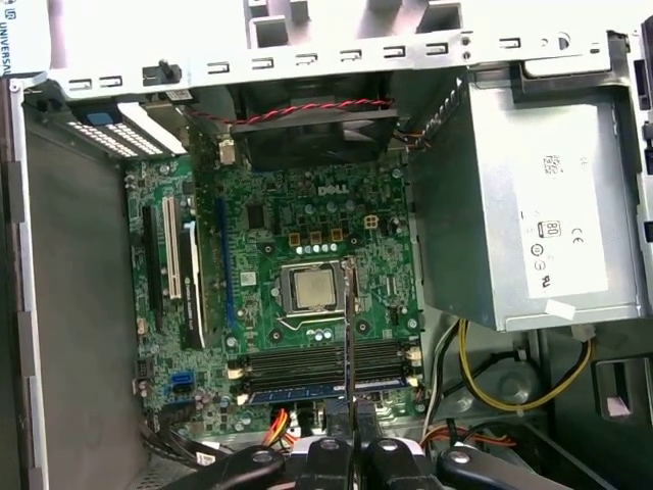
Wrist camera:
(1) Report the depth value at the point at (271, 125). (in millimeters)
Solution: about 212 millimeters
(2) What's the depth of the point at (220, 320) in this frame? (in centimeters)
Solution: about 31.3 centimeters
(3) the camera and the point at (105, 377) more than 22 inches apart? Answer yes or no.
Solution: no
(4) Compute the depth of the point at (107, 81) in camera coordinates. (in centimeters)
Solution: about 19.8 centimeters
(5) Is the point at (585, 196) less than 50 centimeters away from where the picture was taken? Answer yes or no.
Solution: yes
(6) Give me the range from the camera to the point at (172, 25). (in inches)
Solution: about 14.5 inches
